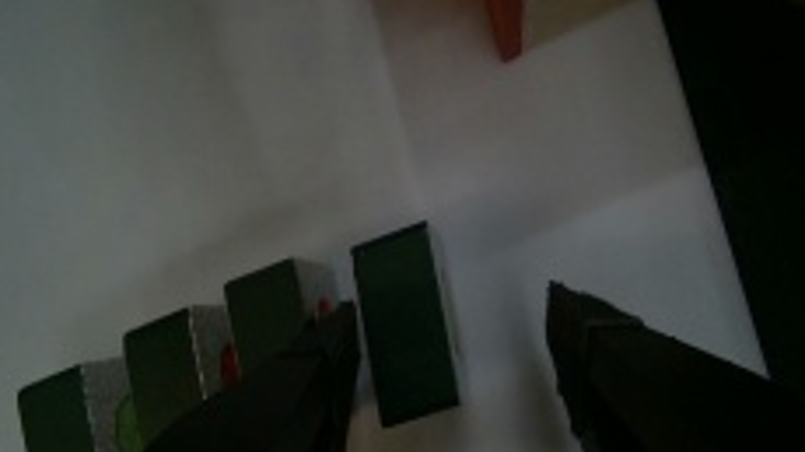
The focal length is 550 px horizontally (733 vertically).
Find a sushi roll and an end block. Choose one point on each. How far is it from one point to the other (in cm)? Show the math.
Sushi roll: pixel (187, 369), depth ≈ 13.6 cm
End block: pixel (404, 327), depth ≈ 12.9 cm
Offset across the image ≈ 5.5 cm
Depth offset = 13.6 - 12.9 = 0.7 cm
Total distance = √(offset across the image² + depth offset²) = √(5.5² + 0.7²) = 5.5 cm
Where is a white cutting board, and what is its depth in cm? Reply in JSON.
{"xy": [187, 124], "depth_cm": 18.7}
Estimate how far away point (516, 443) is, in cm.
17.1
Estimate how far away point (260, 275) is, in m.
0.14
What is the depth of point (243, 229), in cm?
18.4
